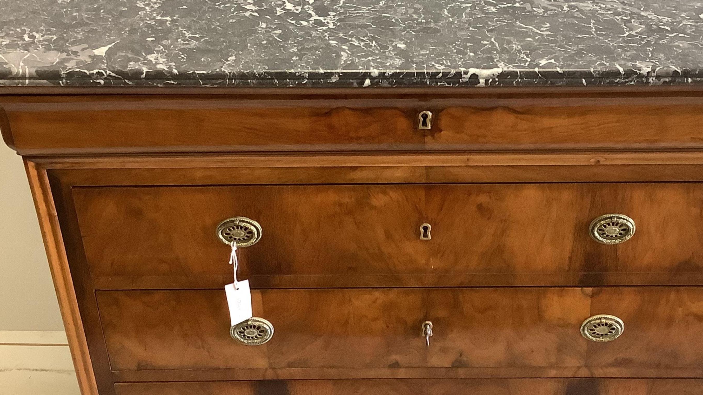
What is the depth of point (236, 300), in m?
1.363
